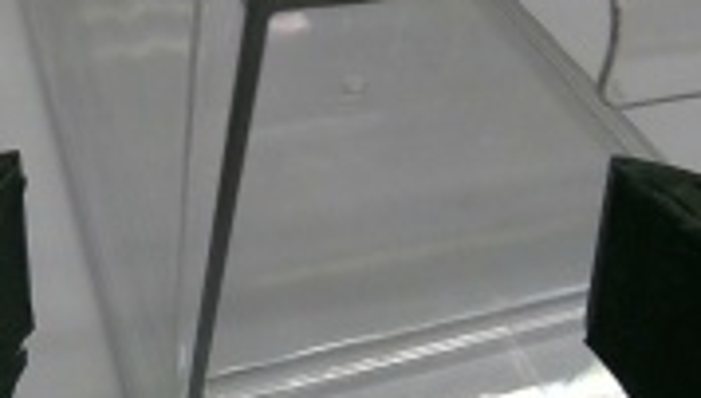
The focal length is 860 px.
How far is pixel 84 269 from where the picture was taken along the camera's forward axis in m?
0.18

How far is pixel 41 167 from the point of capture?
19.8cm

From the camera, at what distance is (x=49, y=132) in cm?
20.6

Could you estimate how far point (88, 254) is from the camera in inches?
7.19

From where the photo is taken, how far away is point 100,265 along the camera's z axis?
0.17 meters
